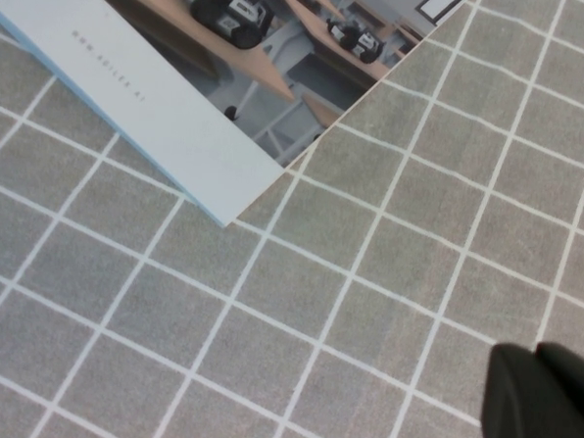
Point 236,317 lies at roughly 28.3 cm from the camera.
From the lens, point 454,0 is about 36.5 cm away.
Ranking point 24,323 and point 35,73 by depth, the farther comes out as point 35,73.
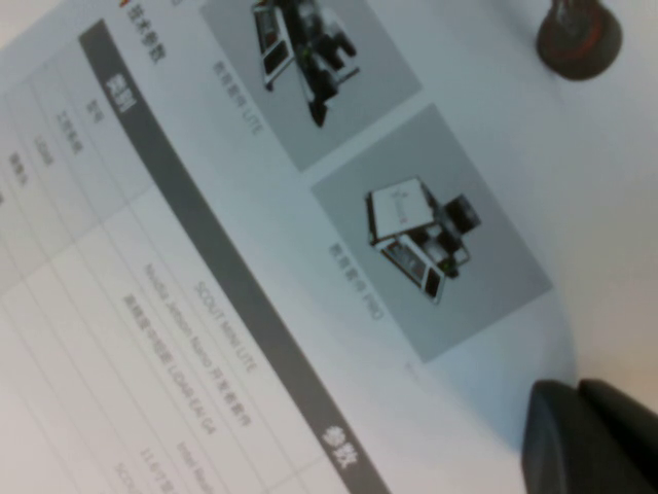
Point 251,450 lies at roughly 12.6 cm from the camera.
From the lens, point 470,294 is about 11.9 cm away.
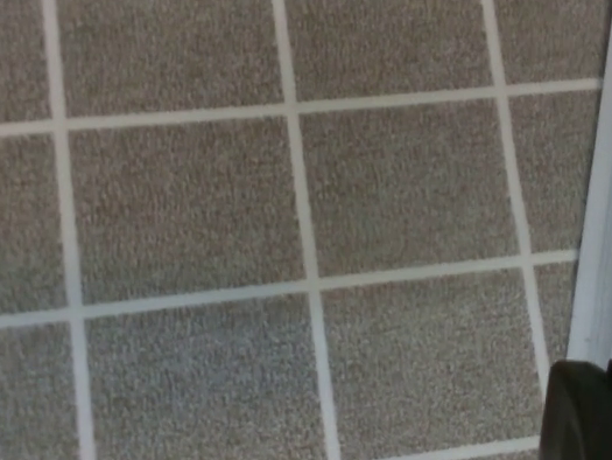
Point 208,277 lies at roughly 17.3 cm from the camera.
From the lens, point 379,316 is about 17.6 cm away.
